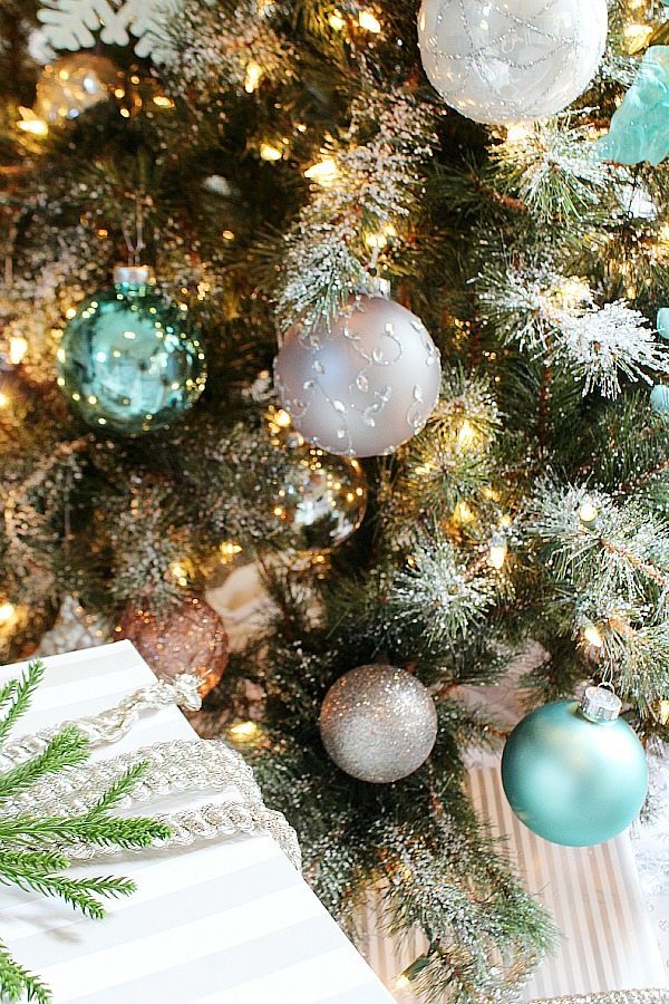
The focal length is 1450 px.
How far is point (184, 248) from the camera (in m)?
0.798
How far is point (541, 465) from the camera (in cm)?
73.6
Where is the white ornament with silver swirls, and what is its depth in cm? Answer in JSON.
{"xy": [359, 378], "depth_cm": 65.7}
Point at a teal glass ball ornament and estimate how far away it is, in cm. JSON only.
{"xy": [131, 357], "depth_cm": 72.4}
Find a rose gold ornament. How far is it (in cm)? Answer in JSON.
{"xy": [178, 640], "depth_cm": 79.0}
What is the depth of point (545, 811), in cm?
69.9
